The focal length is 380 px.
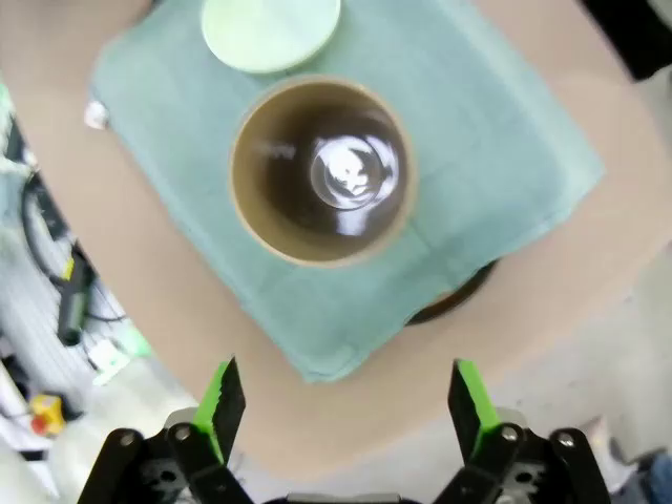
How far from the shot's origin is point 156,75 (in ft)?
1.011

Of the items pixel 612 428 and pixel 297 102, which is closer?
pixel 297 102

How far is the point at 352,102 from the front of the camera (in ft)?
0.618

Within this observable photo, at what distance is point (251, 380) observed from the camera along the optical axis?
0.386 metres

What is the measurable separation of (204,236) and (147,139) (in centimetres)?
11.2

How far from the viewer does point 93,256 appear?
37.3cm

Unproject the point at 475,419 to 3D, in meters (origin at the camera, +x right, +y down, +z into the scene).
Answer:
(0.040, 0.048, 0.103)

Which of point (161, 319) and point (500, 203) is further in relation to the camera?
point (161, 319)

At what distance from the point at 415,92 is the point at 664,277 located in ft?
4.679

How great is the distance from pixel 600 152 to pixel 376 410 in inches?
13.56

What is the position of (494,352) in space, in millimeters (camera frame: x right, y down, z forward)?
(152, 90, 350)

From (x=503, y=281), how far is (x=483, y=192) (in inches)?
3.46

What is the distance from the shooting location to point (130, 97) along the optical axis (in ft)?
1.017

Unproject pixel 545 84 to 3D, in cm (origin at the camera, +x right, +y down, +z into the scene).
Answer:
(18.7, -16.1, 28.7)

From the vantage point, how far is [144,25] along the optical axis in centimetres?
29.4

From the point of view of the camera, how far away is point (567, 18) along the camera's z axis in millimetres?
267

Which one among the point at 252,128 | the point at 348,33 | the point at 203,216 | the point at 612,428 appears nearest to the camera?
the point at 252,128

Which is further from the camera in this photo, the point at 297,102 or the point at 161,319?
the point at 161,319

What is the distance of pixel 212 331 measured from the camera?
377 mm

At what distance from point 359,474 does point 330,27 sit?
1.606 m

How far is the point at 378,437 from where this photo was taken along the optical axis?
0.387 m

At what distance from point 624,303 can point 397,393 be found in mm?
1251

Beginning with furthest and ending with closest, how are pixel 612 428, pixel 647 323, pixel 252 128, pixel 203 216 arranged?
pixel 612 428 → pixel 647 323 → pixel 203 216 → pixel 252 128
